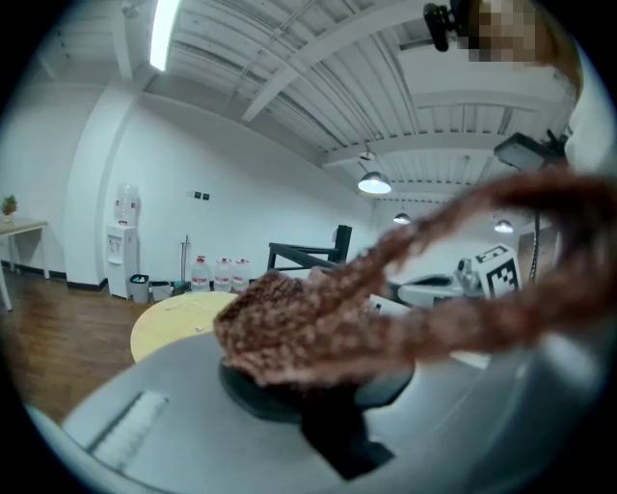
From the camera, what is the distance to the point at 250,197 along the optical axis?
1.88 m

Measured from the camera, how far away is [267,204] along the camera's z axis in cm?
205.4

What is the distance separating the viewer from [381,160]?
2.20 metres

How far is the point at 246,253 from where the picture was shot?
197.8cm

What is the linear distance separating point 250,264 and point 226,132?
71.64 inches

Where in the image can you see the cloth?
(318, 324)

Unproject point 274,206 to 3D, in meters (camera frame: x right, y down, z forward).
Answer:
(-0.521, -0.527, 2.131)

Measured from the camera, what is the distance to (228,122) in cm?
143.0

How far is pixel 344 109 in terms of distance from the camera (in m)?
1.36

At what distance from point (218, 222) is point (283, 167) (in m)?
1.25

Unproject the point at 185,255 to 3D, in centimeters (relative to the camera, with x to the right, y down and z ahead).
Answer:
(-150.3, 16.3, 146.5)

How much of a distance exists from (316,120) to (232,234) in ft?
6.36

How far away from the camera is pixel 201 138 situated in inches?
51.16

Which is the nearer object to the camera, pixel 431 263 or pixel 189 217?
pixel 189 217

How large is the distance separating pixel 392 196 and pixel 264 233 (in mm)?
3295

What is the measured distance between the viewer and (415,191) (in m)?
2.51

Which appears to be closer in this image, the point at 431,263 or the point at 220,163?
the point at 220,163

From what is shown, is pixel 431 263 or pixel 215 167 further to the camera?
pixel 431 263
